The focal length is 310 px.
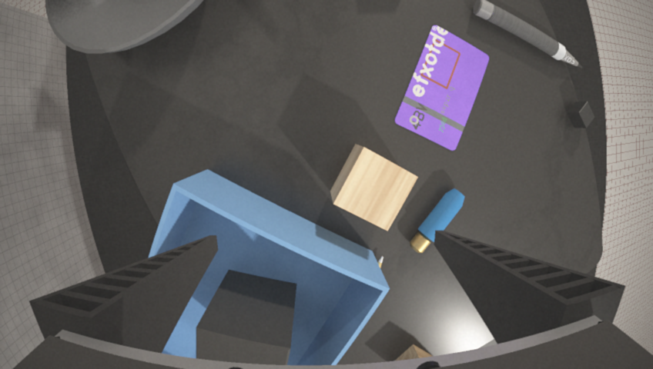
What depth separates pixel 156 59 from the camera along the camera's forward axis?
20.7 cm

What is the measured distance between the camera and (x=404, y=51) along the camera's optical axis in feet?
0.70

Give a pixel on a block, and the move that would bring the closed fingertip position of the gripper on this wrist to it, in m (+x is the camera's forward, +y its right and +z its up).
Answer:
[248,321], offset (0.031, -0.048, -0.057)

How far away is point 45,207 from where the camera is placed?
386 mm

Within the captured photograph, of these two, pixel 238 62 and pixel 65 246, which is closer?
pixel 238 62

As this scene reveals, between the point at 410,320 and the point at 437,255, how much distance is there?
0.216ft

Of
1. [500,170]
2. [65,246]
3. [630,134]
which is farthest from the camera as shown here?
[630,134]

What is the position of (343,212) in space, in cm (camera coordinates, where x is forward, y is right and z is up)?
(23.5, 1.3, -2.1)

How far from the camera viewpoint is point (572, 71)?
22.2cm

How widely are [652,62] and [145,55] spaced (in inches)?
89.06

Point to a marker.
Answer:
(523, 31)

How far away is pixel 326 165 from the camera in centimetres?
22.8

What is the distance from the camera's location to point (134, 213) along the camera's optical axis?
0.23 m

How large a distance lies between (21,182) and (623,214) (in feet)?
7.36

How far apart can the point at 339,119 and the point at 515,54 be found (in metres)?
0.16

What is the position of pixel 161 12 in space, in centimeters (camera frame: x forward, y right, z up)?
(19.5, -12.8, 13.3)

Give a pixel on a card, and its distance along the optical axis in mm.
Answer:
[443, 88], 220 mm

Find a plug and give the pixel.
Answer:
(437,220)

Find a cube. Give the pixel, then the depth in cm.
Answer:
(372, 187), 19.2 cm

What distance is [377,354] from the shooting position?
26.1cm

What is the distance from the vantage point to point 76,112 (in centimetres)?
21.1

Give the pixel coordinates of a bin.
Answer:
[243, 250]

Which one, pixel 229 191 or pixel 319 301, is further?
pixel 319 301
